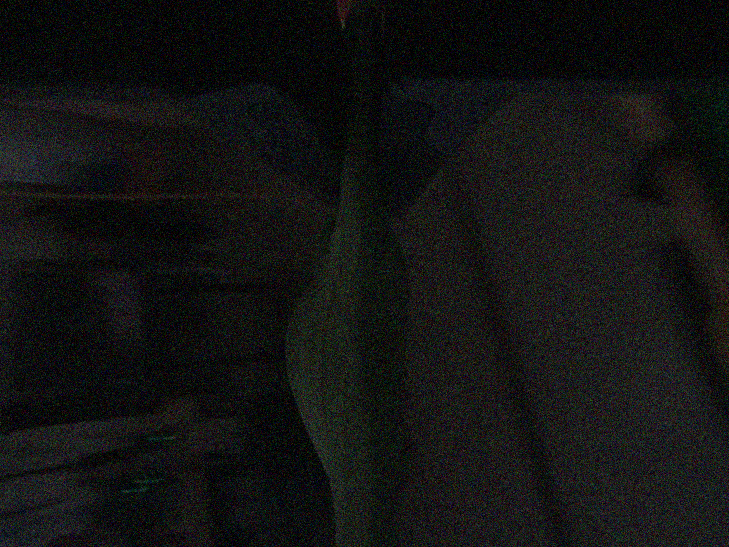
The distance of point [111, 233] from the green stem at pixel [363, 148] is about 12.8 feet.
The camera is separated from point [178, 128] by 15.1 feet.
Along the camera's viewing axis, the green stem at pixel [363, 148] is 0.3 feet out.
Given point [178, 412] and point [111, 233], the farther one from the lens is point [111, 233].
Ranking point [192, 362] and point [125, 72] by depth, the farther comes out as point [192, 362].
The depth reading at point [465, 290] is 6.1 feet.
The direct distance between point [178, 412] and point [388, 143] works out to 8.7 feet.
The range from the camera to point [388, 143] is 0.2 feet.
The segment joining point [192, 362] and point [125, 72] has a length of 10.4 feet.
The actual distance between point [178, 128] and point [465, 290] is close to 12.1 feet.
